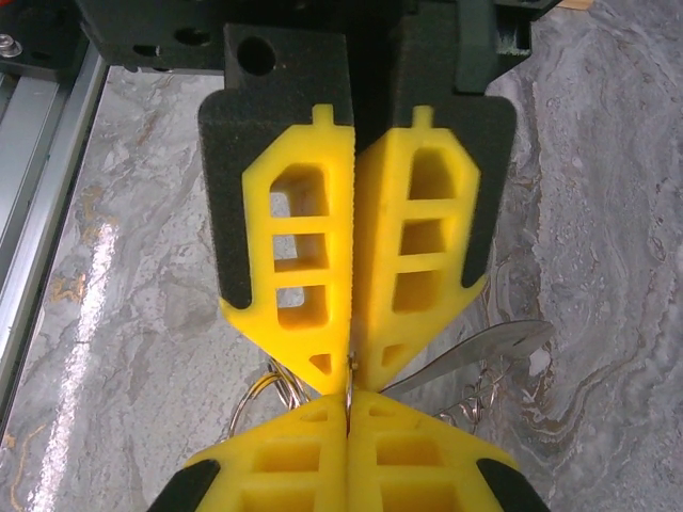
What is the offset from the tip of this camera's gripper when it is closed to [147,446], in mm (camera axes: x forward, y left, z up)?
(108, 96, -57)

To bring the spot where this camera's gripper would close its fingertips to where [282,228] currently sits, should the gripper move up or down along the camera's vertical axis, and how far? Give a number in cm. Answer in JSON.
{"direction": "up", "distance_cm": 4.0}

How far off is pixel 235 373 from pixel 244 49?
0.617 ft

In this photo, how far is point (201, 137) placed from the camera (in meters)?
0.067

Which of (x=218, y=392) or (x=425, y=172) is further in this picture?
(x=218, y=392)

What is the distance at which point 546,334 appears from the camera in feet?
0.908

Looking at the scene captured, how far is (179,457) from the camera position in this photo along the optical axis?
7.99 inches

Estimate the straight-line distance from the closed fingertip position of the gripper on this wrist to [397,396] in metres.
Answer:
0.155

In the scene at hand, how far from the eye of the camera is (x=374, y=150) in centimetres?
8.3

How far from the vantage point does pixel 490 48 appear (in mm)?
75

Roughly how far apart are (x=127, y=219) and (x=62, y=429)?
0.371ft

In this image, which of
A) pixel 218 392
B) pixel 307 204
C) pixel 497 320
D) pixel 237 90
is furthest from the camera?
pixel 497 320

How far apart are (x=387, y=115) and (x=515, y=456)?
240 millimetres

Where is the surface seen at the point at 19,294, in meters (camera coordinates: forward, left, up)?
(0.213, 0.167, -0.020)

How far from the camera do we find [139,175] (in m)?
0.251

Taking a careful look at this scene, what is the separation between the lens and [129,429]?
20.2 centimetres

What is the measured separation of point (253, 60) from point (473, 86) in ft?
0.130

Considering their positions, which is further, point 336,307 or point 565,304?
point 565,304

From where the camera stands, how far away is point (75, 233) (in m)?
0.230

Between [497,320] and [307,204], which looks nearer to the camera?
[307,204]

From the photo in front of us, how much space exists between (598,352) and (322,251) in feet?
0.916

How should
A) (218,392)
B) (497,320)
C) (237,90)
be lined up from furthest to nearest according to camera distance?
(497,320), (218,392), (237,90)

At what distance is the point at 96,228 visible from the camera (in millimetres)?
234

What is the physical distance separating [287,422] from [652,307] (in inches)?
13.32

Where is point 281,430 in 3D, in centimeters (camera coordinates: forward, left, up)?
(7.4, 1.1, -3.1)

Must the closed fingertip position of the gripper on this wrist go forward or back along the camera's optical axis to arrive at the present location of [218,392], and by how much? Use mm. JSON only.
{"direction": "forward", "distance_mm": 125}

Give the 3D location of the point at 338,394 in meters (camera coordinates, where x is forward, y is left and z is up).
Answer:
(0.090, 0.001, -0.030)
